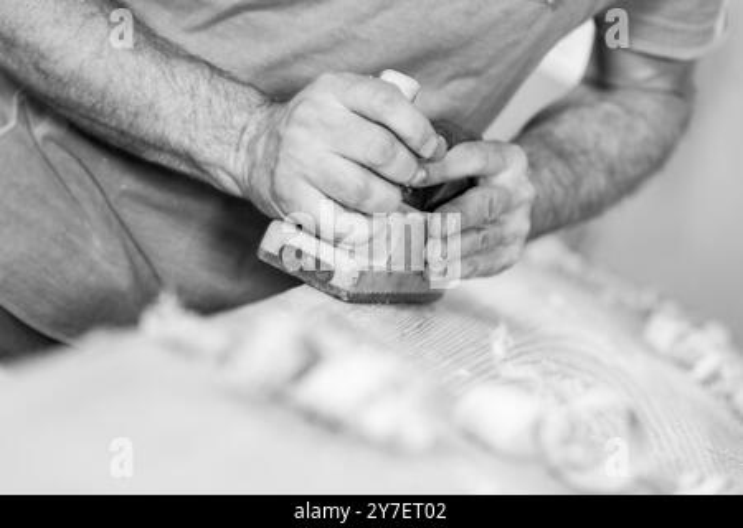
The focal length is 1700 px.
the hand plane @ 395,245 depth estimate = 1.28 m
measured depth of the surface at 497,4 = 1.47 m
camera-to-surface at 195,32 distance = 1.44 m
d(the hand plane @ 395,245, the surface at 195,32) = 0.29 m
the surface at 106,294 depth (from camera) = 1.46 m
